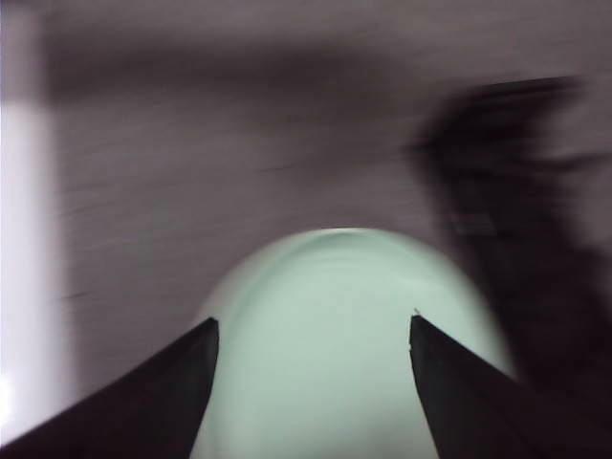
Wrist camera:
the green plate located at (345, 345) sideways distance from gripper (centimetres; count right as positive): 2
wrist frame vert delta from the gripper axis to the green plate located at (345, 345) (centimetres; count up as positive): -11
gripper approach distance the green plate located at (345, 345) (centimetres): 14
